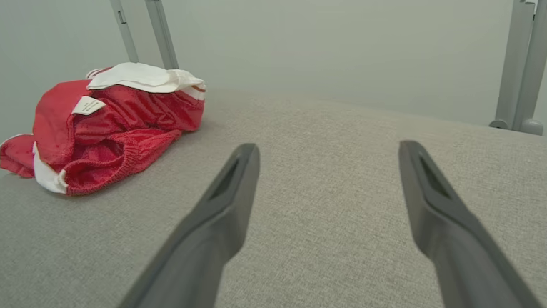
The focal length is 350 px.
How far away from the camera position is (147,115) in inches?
17.72

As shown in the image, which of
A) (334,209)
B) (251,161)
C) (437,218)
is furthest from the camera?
(334,209)

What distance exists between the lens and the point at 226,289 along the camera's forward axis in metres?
0.269

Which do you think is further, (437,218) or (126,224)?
(126,224)

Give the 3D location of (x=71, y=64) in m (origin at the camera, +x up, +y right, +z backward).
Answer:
(0.238, -0.534, -0.976)

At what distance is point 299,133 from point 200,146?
0.408 feet

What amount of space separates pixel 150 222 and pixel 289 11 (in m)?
0.666

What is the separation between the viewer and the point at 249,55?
997 mm

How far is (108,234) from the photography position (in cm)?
34.8

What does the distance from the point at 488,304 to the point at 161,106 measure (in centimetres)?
43.3

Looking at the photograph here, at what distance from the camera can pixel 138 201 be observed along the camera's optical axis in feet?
1.242

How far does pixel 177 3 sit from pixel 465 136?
0.952m

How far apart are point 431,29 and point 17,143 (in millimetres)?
717

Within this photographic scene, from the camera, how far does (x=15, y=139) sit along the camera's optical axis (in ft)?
1.655

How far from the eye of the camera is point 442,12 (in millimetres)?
638

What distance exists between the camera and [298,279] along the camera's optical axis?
261 millimetres

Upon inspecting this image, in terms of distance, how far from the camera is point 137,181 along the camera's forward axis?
1.349 ft

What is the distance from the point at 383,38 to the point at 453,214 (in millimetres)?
739

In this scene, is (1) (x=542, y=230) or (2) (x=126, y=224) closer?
(1) (x=542, y=230)

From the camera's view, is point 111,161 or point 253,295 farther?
point 111,161

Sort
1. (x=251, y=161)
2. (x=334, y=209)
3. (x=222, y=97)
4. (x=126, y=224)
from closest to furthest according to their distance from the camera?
(x=251, y=161) < (x=334, y=209) < (x=126, y=224) < (x=222, y=97)

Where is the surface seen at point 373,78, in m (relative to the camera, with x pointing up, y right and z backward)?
(0.175, 0.235, -0.799)

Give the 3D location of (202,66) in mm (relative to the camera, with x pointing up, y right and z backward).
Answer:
(280, -224, -1137)
